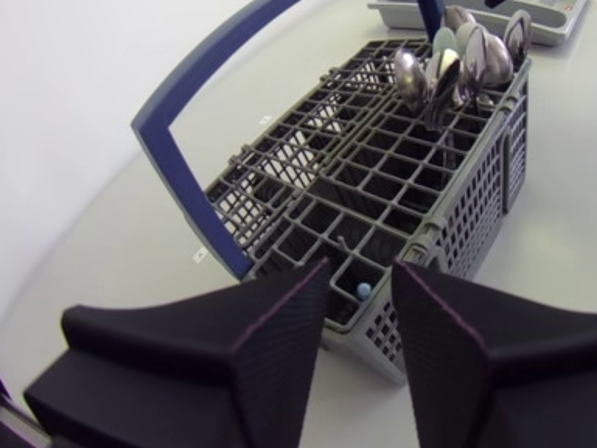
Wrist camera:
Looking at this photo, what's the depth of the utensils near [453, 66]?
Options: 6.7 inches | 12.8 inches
6.7 inches
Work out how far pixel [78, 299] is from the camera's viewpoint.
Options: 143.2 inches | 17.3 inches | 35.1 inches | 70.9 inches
17.3 inches
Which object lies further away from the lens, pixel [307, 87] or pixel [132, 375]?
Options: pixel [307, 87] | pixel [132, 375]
pixel [307, 87]
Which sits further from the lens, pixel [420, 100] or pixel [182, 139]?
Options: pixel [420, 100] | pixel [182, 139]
pixel [182, 139]
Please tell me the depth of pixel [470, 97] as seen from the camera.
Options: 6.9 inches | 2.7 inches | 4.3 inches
6.9 inches
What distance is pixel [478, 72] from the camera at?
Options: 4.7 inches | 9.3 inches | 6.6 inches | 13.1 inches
6.6 inches
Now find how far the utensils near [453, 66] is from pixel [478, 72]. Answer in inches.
0.6 inches
